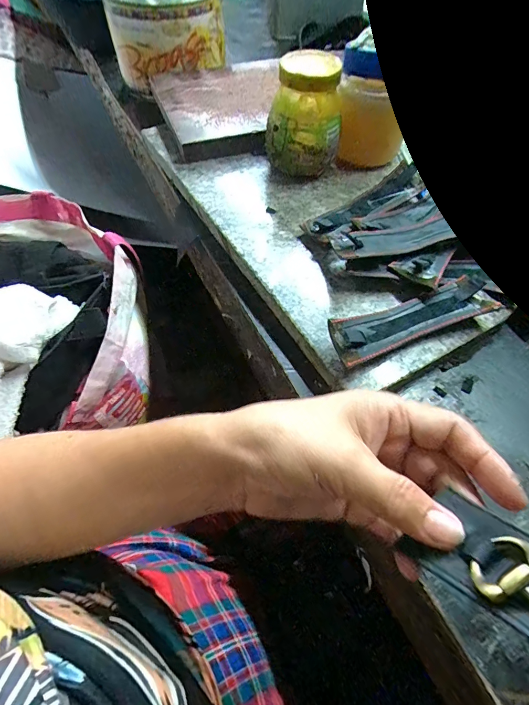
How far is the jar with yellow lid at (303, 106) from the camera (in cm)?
36.5
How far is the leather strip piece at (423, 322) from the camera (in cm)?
27.9
